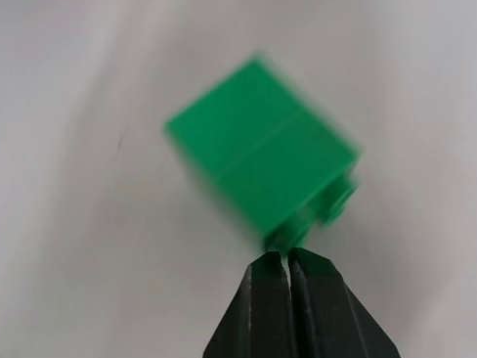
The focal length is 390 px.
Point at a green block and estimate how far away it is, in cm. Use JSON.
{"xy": [260, 155], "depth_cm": 9.3}
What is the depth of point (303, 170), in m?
0.092
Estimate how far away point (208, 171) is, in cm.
9.2
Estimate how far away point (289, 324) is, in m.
0.067
